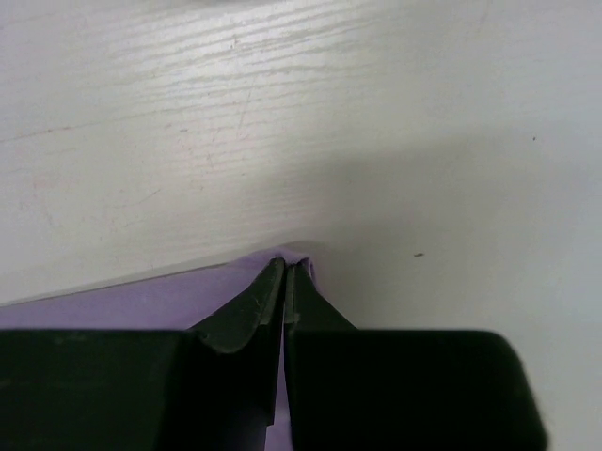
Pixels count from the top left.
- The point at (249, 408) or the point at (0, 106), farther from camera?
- Of the point at (249, 408) and the point at (0, 106), the camera is farther from the point at (0, 106).
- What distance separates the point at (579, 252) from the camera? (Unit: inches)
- The z-distance from the camera to the point at (579, 252) is 6.6 inches.
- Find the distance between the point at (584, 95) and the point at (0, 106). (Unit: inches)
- Taking depth into account, the point at (584, 95) and the point at (0, 106) are 9.8 inches apart.
